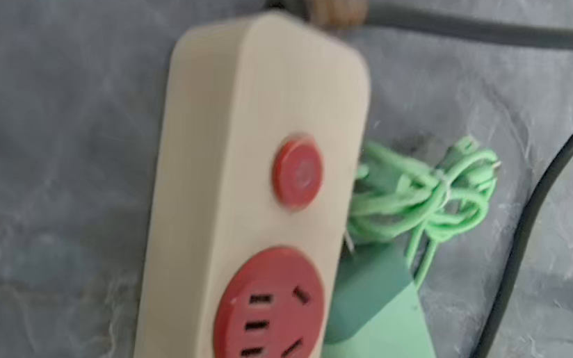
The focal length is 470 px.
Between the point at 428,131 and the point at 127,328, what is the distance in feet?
0.485

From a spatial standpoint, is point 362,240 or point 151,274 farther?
point 362,240

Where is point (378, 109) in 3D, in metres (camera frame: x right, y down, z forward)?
(0.032, -0.022, 0.187)

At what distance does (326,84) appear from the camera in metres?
0.123

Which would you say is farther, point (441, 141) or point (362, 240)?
point (441, 141)

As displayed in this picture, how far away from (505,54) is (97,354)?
22.5cm

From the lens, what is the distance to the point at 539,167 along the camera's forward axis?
301 millimetres

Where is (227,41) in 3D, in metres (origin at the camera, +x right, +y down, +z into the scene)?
(-0.014, -0.027, 0.109)

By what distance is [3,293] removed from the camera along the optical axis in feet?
0.318

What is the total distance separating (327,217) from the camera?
0.129 m

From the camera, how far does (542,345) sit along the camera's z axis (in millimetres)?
359

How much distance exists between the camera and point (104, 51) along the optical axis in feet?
0.364

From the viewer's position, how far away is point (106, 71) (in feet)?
0.366

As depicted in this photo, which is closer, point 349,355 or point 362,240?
point 349,355

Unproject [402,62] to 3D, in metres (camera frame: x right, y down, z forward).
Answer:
(0.042, -0.039, 0.194)

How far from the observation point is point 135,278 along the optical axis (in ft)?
0.397

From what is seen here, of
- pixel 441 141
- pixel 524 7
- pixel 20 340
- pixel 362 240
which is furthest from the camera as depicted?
pixel 524 7

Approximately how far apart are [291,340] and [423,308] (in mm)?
129

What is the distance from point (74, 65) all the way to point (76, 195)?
2.8 cm

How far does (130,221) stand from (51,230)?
0.021m

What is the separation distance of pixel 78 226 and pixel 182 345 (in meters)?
0.037

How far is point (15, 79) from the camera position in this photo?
97mm

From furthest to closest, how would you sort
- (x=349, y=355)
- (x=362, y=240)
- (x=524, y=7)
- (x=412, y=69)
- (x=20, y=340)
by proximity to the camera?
1. (x=524, y=7)
2. (x=412, y=69)
3. (x=362, y=240)
4. (x=349, y=355)
5. (x=20, y=340)
